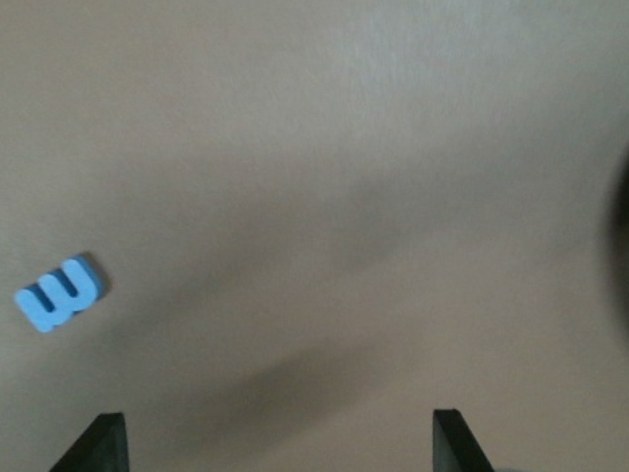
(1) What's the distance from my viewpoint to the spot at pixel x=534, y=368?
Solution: 269 millimeters
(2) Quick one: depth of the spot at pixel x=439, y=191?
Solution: 251 millimeters
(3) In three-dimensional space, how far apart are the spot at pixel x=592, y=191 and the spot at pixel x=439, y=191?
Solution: 76 millimeters
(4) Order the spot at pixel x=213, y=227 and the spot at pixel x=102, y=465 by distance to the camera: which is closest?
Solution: the spot at pixel x=102, y=465
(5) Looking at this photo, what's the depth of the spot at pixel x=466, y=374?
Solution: 269 millimeters
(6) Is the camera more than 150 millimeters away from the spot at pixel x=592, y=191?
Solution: yes
